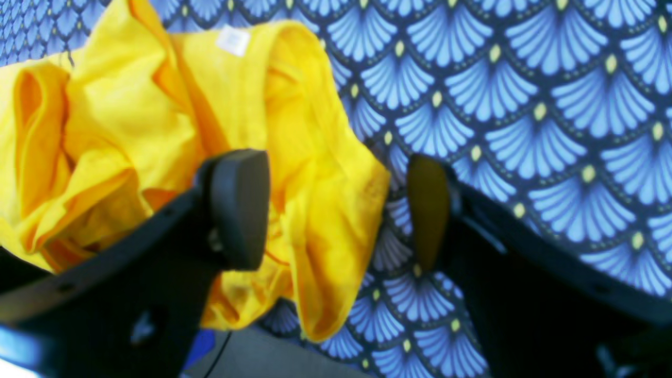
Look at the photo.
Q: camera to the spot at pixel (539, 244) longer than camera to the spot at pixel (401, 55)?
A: nope
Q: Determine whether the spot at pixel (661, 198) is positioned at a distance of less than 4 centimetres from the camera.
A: nope
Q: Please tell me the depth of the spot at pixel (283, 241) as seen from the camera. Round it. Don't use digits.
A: thirteen centimetres
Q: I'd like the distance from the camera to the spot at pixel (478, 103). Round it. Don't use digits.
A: twelve centimetres
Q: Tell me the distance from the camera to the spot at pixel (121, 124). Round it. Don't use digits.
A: fifteen centimetres
